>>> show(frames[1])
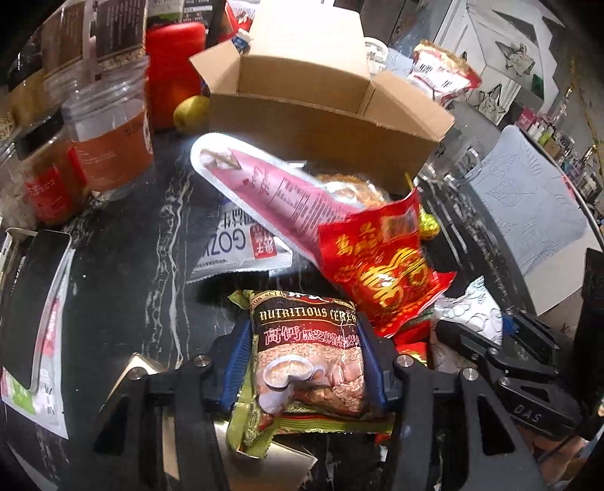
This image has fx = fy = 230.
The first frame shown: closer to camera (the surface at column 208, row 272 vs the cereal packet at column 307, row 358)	the cereal packet at column 307, row 358
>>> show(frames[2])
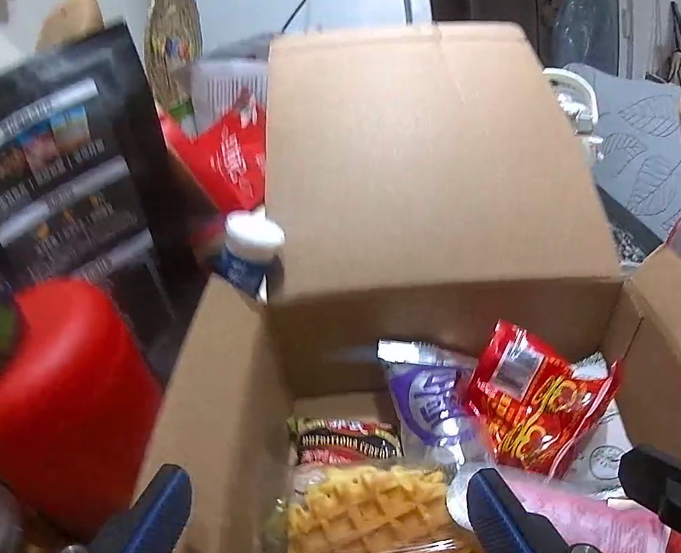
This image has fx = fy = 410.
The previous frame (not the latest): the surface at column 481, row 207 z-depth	342 mm
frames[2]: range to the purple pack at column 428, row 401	205 mm
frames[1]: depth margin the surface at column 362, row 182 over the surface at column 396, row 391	143 mm
